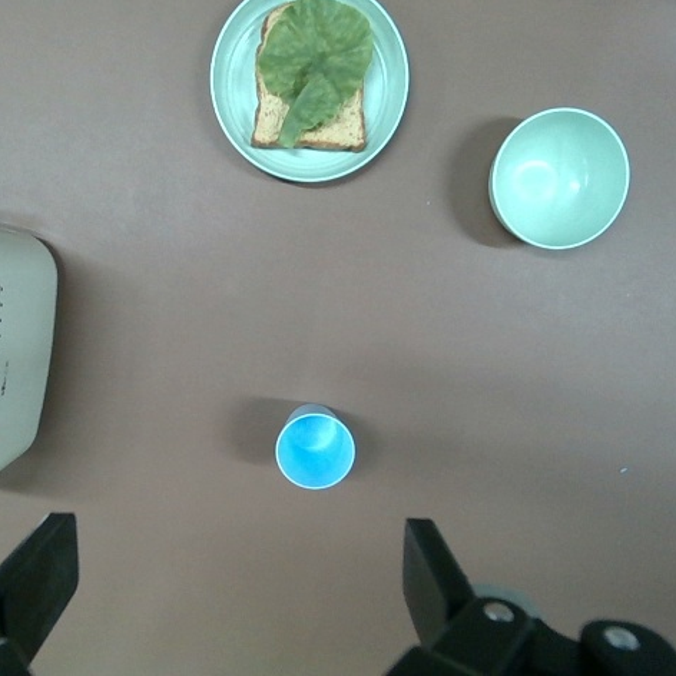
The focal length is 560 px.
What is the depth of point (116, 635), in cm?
65.8
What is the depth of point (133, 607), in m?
0.653
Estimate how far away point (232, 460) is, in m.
0.630
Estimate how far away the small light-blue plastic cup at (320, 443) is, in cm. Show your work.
Real size ~ 8.7 cm
Edge pixels: (286, 478), (342, 422)
Apparent size = sqrt((342 - 286)**2 + (478 - 422)**2) = 79 px
Depth = focal length * real size / apparent size = 560 * 8.7 / 79 = 61.7 cm
